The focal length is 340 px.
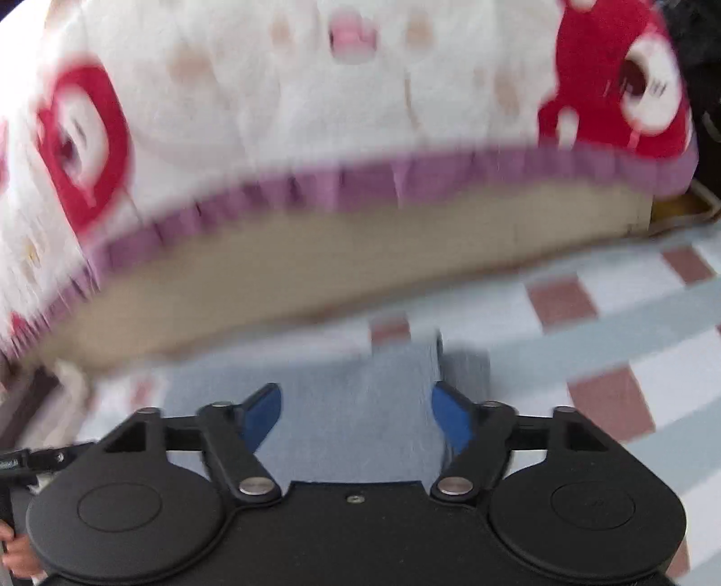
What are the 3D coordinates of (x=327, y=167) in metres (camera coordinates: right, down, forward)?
(-0.031, -0.126, 0.273)

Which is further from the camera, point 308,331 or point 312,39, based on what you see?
point 308,331

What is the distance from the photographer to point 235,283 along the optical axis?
0.40 meters

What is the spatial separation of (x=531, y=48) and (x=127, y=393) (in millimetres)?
682

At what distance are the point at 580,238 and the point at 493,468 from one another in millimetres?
414

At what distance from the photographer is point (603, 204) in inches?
12.88

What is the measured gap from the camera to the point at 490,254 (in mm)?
380

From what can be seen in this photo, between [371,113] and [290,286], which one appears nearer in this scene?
[371,113]

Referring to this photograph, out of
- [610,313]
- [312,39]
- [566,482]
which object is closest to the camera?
[566,482]

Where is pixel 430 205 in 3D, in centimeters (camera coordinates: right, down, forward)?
(7.2, -11.2, 33.6)

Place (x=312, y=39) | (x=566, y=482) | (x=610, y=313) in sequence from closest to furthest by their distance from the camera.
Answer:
(x=566, y=482), (x=312, y=39), (x=610, y=313)

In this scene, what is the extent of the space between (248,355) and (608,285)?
16.75 inches

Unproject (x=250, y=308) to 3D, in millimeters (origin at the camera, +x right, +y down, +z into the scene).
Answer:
(-148, -5, 424)

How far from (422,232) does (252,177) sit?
19.0 cm

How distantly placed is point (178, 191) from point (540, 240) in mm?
424

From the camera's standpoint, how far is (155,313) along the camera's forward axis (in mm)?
430

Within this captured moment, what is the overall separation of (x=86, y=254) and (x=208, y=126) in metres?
0.22

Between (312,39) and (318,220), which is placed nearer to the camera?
(312,39)

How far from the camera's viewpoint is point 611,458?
0.183ft

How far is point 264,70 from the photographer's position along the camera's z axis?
225 mm

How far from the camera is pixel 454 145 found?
0.877 ft

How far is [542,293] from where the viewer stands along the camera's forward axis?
12.41 inches

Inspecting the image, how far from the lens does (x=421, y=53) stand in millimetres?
216
